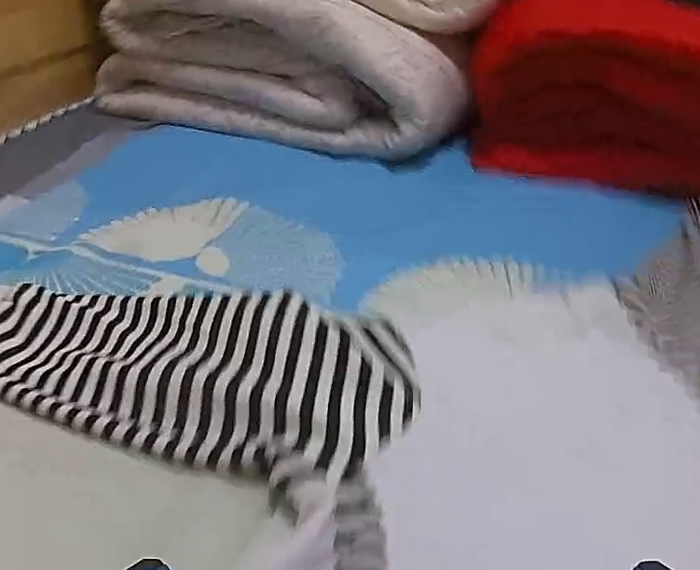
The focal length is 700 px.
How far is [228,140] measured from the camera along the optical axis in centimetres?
90.1

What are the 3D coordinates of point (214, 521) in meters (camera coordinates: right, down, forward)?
(-0.075, 0.126, 0.354)

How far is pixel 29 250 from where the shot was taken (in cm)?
62.6

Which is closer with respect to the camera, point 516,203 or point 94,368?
point 94,368

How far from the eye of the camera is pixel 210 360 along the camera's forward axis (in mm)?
449

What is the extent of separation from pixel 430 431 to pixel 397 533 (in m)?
0.08

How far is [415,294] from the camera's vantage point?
1.898 feet

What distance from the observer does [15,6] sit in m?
0.85

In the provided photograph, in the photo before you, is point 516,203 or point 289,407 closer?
point 289,407

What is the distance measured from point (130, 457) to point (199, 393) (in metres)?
0.06

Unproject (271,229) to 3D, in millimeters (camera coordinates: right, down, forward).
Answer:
(-76, -55, 674)

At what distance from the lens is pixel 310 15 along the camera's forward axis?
0.82 m

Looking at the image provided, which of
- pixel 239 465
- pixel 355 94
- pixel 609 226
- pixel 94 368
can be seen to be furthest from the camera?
pixel 355 94

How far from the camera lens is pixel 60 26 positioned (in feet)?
3.12

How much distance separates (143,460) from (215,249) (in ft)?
0.90

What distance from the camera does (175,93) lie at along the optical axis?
95.5cm

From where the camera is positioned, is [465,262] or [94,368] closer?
[94,368]

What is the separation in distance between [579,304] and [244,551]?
33.9 cm

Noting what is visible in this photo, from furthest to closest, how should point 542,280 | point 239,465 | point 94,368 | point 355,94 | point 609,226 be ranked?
1. point 355,94
2. point 609,226
3. point 542,280
4. point 94,368
5. point 239,465

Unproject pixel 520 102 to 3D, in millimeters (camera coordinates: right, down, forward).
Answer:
(206, -232, 823)

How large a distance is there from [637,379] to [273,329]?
258mm

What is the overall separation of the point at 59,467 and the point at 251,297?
18.2cm

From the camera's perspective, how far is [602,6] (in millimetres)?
771
